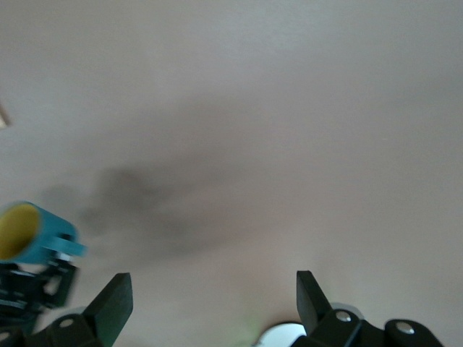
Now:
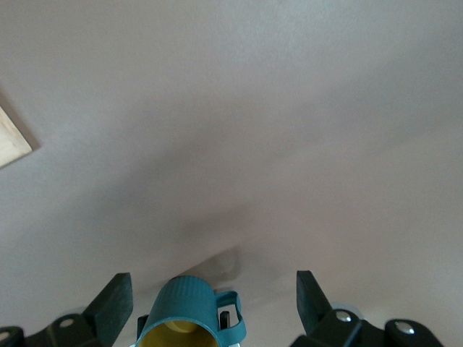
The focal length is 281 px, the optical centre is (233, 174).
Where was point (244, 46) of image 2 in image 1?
[134, 87]
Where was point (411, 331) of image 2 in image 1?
on the gripper
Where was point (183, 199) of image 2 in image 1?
[95, 165]
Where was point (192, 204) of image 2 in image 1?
[100, 169]
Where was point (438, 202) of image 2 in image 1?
[246, 192]
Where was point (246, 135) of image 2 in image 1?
[133, 135]
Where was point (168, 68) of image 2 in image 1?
[91, 92]
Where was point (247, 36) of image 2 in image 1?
[135, 83]
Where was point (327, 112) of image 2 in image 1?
[179, 129]
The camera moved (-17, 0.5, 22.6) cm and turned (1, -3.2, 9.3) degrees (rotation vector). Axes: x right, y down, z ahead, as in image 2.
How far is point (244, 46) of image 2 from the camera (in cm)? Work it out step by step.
In image 1: (134, 87)
Lens distortion: small
With the camera's turn undone = (134, 87) rotated by (-1, 3.2, -9.3) degrees = (140, 109)
Parallax in x = 140 - 244 = -104 px
Pixels from centre = 140 - 233 = -93 px
Depth = (focal length * move right - pixels from centre * move ahead) / parallax = (281 * (-17) - (-93) * 22.6) / (-104) = (-4777 - (-2101.8)) / (-104) = -2675.2 / (-104) = 25.7 cm
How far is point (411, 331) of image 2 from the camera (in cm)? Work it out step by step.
In image 1: it moves with the camera, so can't triangulate
Depth: about 9.2 cm
